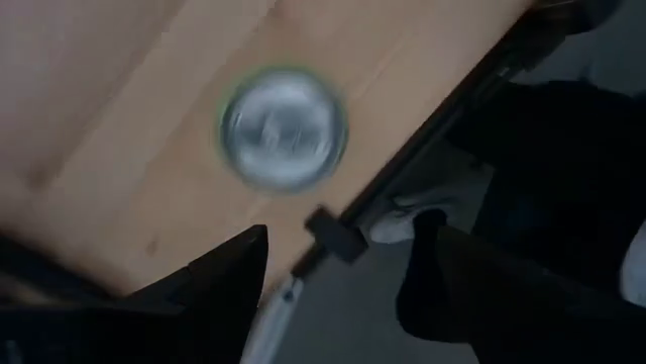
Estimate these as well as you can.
- Width of the can please. In millimetres, please.
= 99
- distance from camera to the can in millimetres?
= 266
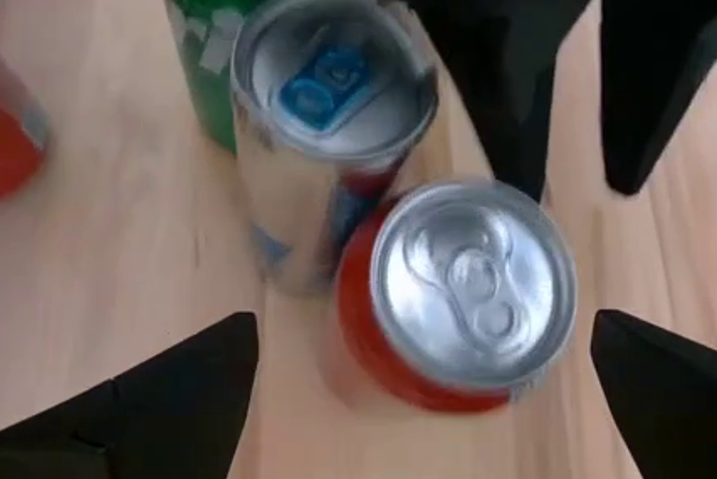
- Width of the silver lid please. In millimetres, please.
= 55
- distance from camera to the silver lid in millimetres?
= 135
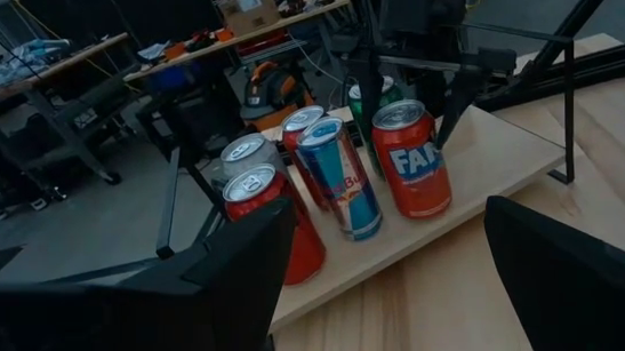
- Width of the blue energy-drink can at 341,180 please. In millimetres, please.
= 49
- distance from camera to the orange Fanta can at 411,158 in millimetres?
= 362
